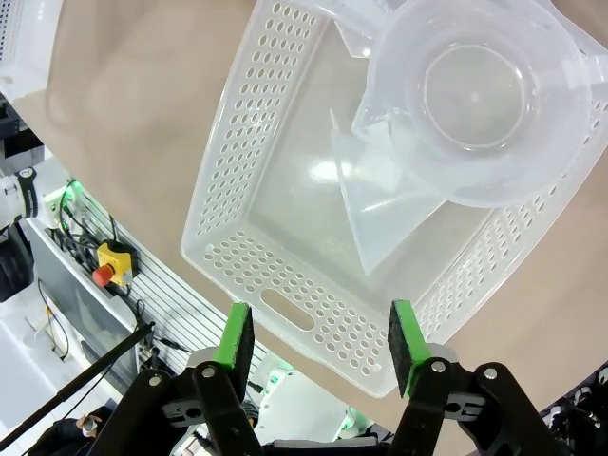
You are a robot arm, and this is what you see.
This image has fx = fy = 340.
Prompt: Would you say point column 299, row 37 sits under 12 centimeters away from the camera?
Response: No.

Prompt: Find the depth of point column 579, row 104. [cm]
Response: 13.6 centimeters.

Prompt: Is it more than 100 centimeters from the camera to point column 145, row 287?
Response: No.

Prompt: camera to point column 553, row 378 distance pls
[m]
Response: 0.253 meters.

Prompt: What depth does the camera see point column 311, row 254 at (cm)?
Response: 32.4 centimeters.

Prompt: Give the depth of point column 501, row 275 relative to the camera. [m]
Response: 0.179 meters.

